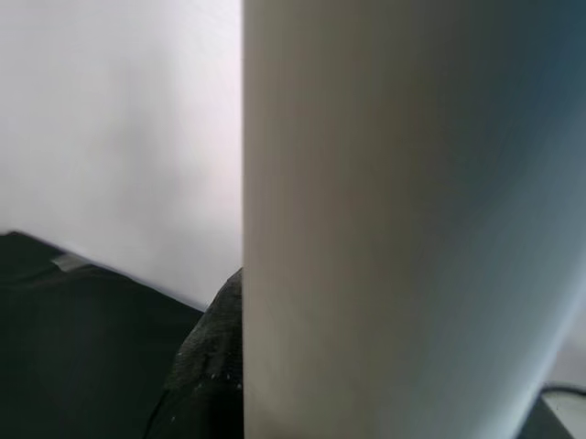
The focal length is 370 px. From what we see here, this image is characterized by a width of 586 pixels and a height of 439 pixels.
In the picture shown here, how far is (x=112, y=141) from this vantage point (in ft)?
1.399

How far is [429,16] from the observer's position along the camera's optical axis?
0.047 m

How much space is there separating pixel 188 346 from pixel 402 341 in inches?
1.73

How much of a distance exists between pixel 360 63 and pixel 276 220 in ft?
0.087

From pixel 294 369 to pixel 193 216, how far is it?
393mm

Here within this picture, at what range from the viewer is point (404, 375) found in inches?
2.35

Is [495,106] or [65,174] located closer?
[495,106]

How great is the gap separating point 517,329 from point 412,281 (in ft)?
0.107

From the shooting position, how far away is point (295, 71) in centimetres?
5.2

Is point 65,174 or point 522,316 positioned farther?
point 65,174

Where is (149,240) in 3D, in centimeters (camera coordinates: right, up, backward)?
(-18.9, -2.6, -47.8)

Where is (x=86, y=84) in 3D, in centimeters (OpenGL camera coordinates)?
(-22.9, 14.7, -40.4)

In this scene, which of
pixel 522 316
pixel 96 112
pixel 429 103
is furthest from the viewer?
pixel 96 112

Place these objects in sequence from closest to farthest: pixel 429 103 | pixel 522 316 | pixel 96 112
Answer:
pixel 429 103, pixel 522 316, pixel 96 112

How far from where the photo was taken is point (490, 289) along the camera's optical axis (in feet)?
0.197

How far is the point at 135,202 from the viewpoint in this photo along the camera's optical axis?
1.499ft

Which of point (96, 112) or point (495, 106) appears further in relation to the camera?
point (96, 112)

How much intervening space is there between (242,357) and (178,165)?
0.373 meters

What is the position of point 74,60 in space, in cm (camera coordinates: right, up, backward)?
(-23.7, 16.9, -39.5)

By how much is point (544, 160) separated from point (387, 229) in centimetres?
2.5

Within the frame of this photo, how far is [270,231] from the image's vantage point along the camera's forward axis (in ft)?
0.206

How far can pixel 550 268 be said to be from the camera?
7.0cm

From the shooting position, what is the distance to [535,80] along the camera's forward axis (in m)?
0.049
